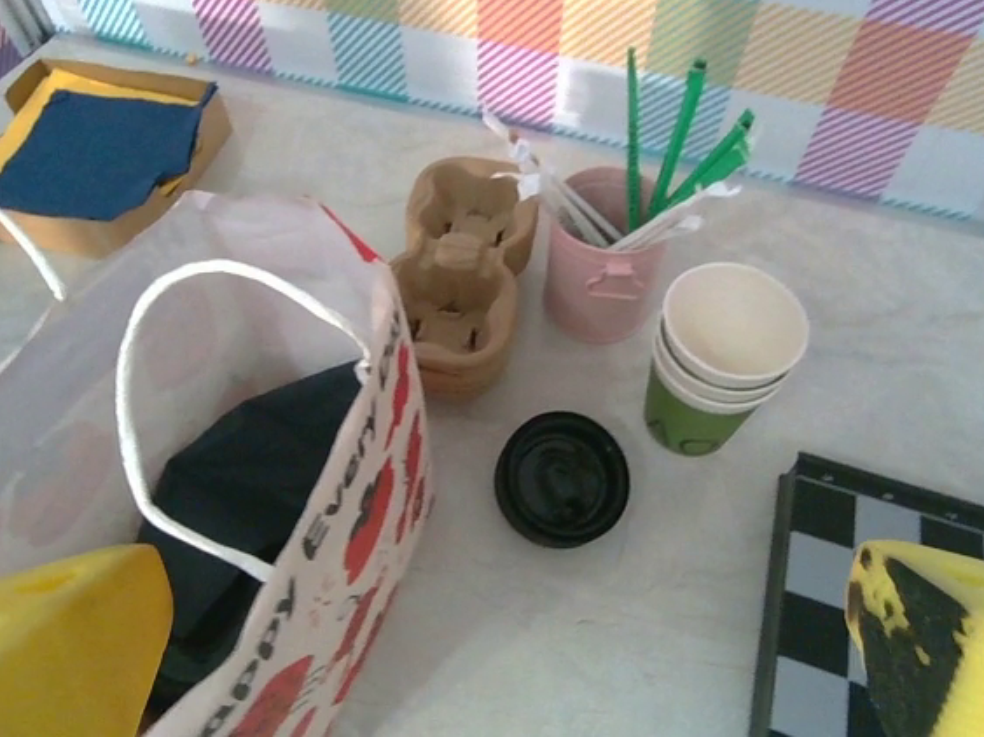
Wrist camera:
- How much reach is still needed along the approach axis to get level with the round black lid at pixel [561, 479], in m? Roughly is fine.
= 0.31
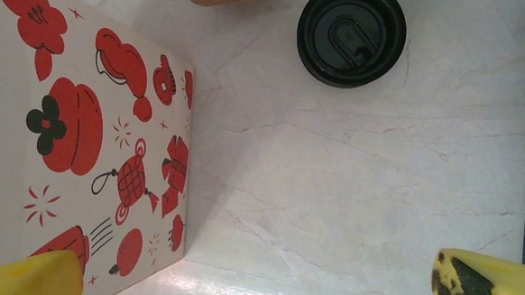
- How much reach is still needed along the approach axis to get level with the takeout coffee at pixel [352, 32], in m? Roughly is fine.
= 0.26
